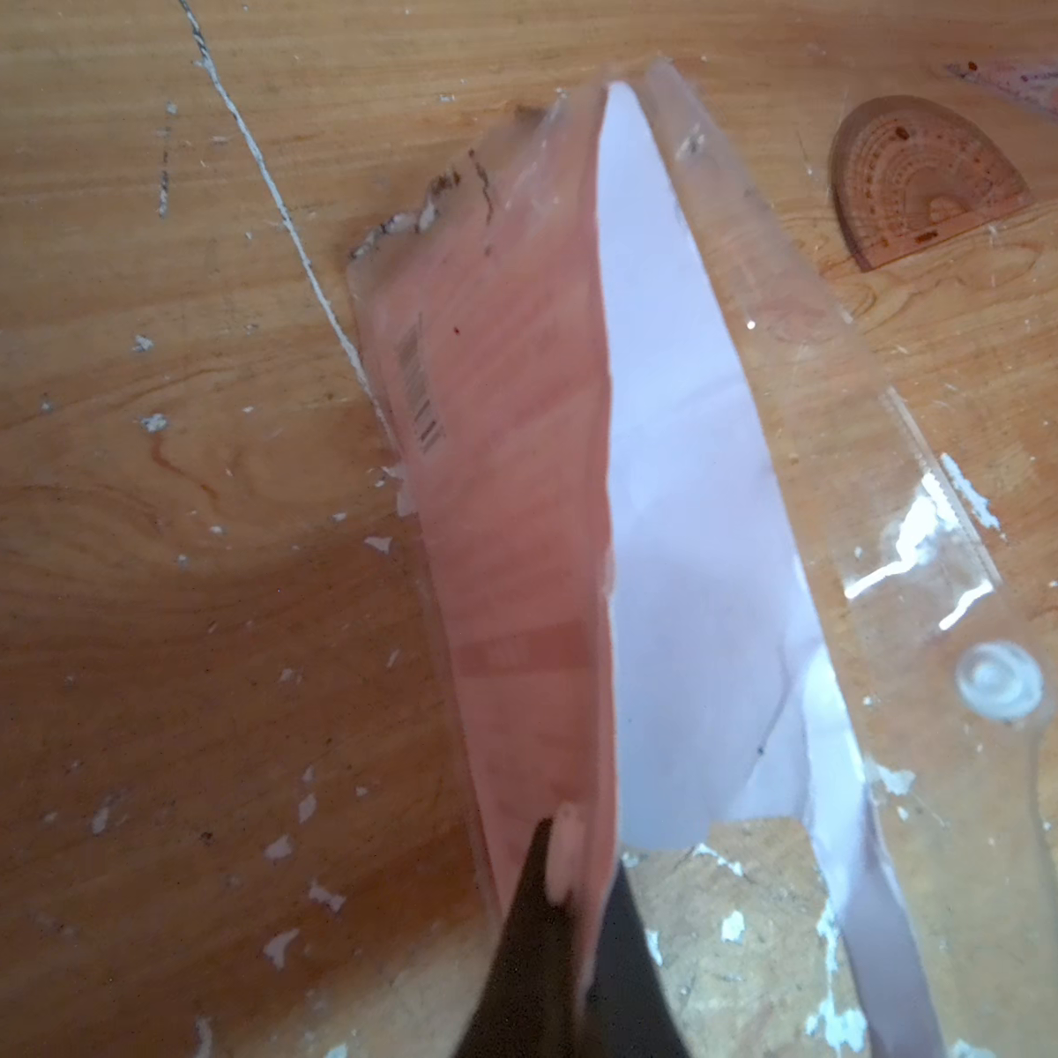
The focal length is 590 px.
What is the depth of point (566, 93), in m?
0.18
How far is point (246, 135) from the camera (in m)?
0.15
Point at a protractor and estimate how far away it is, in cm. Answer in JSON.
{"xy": [921, 179], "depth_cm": 22.0}
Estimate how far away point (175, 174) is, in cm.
14.7
